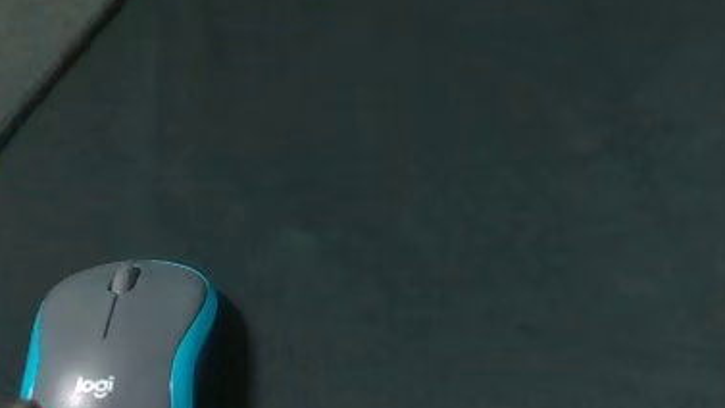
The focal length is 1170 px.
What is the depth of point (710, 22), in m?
0.530
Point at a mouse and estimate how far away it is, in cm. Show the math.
Pixel: (124, 328)
Edge pixels: (23, 377), (194, 405)
Size in pixels = √((194 - 23)² + (405 - 377)²) = 173 px
Actual size ≈ 5.3 cm
Distance = focal length × actual size / size in pixels = 1170 × 5.3 / 173 = 35.8 cm
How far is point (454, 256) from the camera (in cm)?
44.1
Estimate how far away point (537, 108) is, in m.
0.492
